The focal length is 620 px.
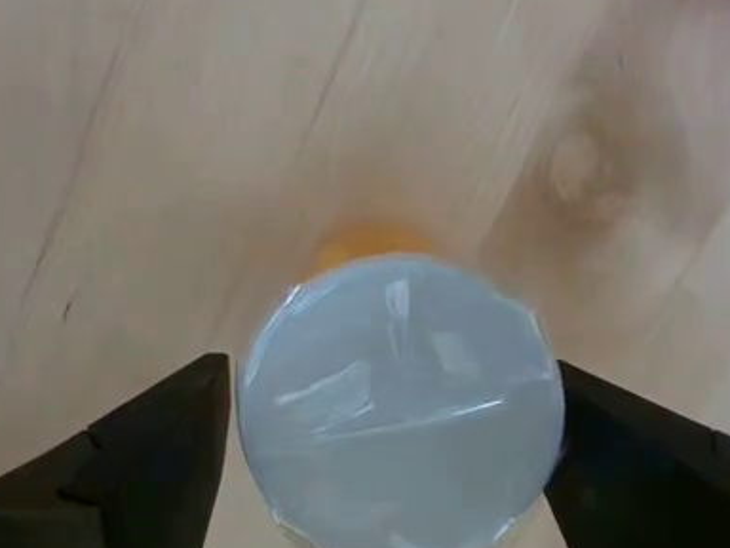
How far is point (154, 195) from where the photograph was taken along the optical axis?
0.138 meters

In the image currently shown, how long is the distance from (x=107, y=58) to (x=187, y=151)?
0.026m

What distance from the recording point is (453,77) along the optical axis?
13.6 cm

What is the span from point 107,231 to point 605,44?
0.387ft

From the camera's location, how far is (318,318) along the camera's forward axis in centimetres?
8.4

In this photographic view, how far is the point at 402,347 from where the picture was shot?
8.4 cm

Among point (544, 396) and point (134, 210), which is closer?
point (544, 396)

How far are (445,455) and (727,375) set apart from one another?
99 millimetres

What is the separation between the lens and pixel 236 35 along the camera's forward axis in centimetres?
13.2

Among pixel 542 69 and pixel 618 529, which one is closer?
pixel 618 529

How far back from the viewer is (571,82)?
0.137 m

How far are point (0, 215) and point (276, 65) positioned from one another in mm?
73

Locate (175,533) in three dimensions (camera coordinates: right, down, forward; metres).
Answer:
(-0.025, 0.034, 0.078)

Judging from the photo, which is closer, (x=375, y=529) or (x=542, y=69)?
(x=375, y=529)

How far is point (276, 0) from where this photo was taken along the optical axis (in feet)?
0.430

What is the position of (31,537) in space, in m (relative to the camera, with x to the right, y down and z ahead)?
(-0.026, 0.021, 0.046)

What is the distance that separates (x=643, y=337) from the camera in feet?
0.491

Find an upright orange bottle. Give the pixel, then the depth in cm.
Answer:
[396, 432], 8.6 cm
